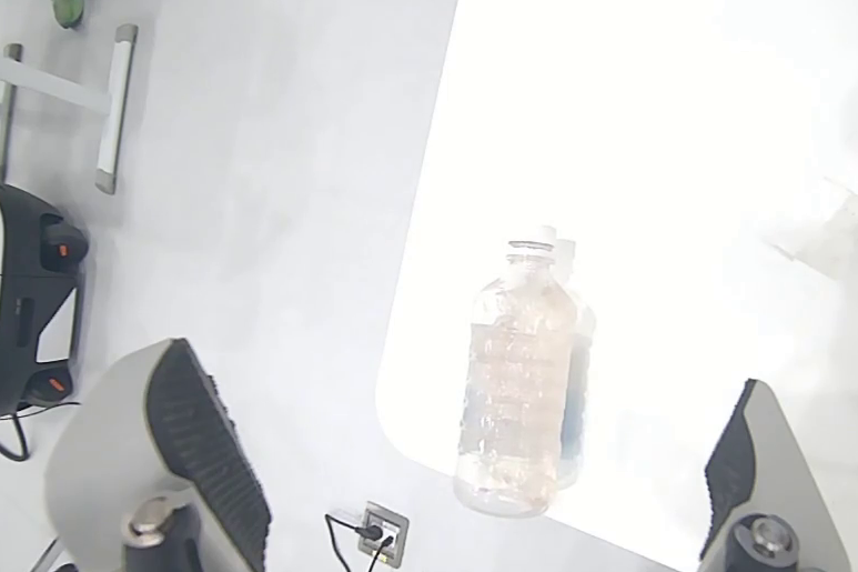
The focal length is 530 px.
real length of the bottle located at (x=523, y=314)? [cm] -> ~17.8 cm
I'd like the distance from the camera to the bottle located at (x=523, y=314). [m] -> ~0.341 m
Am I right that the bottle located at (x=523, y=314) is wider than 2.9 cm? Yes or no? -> yes
